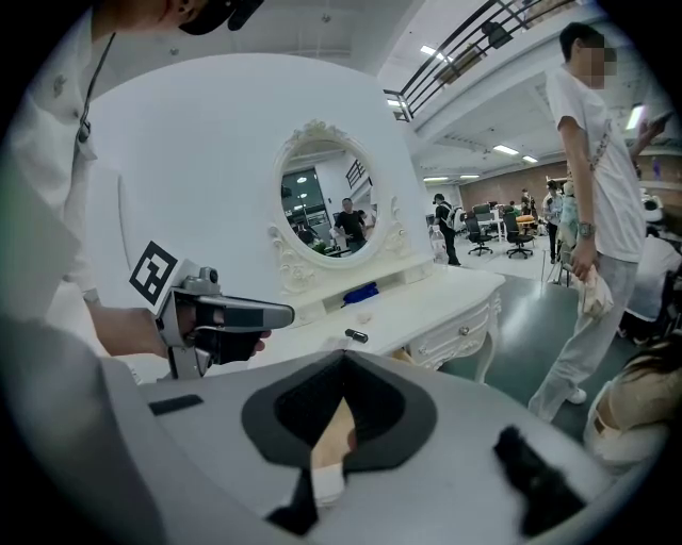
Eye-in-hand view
Q: I'm checking: the surface at <212, 299> further than 24 centimetres from the camera?
A: no
Q: Estimate the distance between the camera and the surface at <338, 135>.
A: 62.8 centimetres
Q: Of the surface at <303, 313> and the surface at <237, 311>, which sits deeper in the scene?
A: the surface at <303, 313>
Q: the depth at the surface at <402, 304>?
A: 55.4 centimetres
Q: What's the depth of the surface at <391, 309> in this frame?
A: 55.0 centimetres
Q: Is the surface at <238, 208> less than 40 centimetres out from the lens?
A: no
